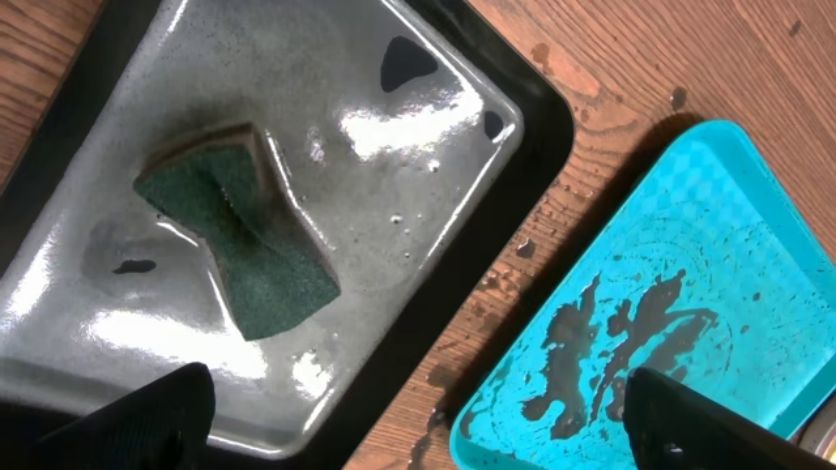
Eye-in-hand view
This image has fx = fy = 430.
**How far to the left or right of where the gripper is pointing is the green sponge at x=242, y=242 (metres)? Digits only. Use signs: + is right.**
-0.075

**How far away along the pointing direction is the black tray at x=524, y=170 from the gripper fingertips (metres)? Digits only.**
0.150

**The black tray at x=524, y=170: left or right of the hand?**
right

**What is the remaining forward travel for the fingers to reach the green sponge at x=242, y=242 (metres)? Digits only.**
0.091

